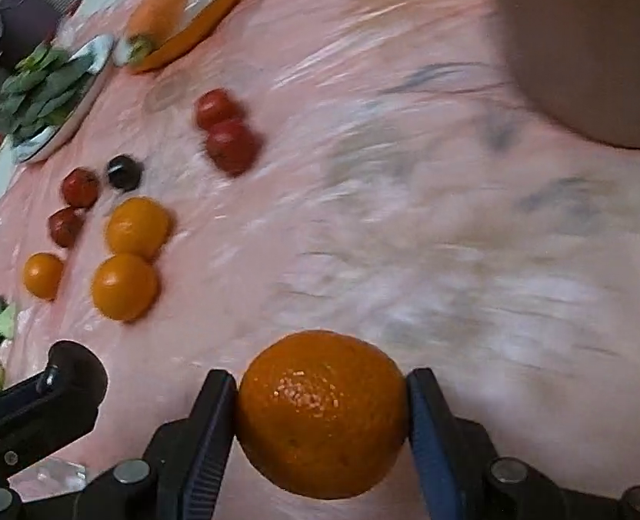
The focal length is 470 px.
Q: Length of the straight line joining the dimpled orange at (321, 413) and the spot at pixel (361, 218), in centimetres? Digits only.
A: 12.4
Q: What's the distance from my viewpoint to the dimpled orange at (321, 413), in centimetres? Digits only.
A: 9.7
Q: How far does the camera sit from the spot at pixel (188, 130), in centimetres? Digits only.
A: 32.0
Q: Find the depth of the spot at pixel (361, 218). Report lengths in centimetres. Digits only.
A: 20.9
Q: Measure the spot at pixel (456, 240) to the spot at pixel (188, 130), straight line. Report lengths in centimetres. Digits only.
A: 21.8
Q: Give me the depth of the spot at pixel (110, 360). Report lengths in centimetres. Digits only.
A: 26.3
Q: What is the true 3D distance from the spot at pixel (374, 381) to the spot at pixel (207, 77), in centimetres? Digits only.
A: 30.3
